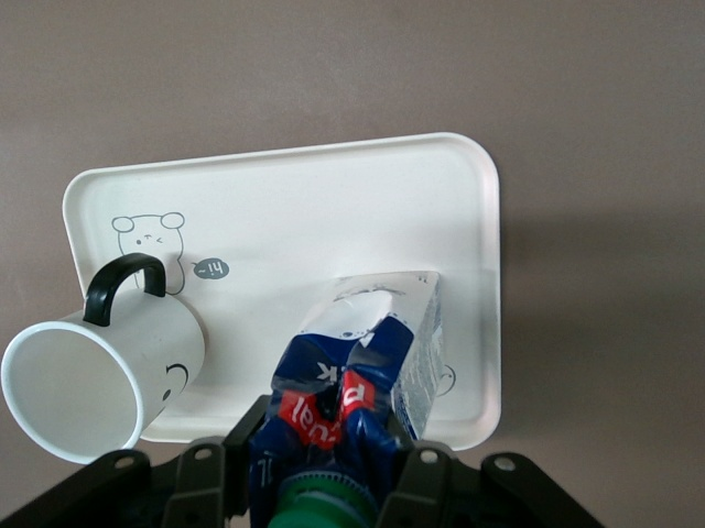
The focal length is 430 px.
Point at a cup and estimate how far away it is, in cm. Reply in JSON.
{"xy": [89, 376], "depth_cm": 31.0}
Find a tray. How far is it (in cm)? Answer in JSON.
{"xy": [253, 231], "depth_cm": 30.0}
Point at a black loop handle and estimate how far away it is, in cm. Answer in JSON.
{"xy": [104, 286], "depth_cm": 25.0}
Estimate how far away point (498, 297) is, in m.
0.279
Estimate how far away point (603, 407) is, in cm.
29.1
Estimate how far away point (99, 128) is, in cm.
30.2
